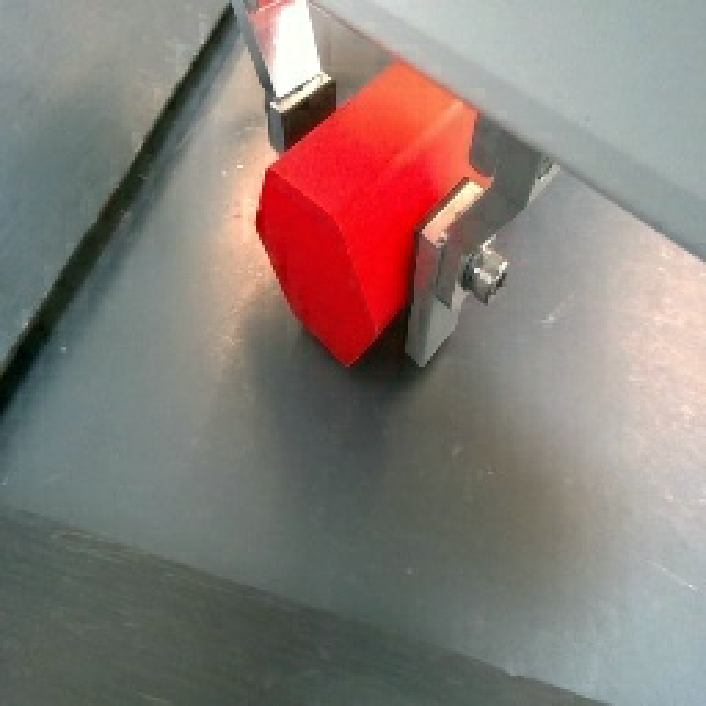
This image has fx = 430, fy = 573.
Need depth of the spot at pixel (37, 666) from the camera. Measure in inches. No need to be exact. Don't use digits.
three inches
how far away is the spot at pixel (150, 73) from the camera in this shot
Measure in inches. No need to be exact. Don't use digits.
eight inches
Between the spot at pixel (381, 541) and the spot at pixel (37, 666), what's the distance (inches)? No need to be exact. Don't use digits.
three inches
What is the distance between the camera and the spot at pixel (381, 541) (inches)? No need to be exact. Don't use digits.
five inches
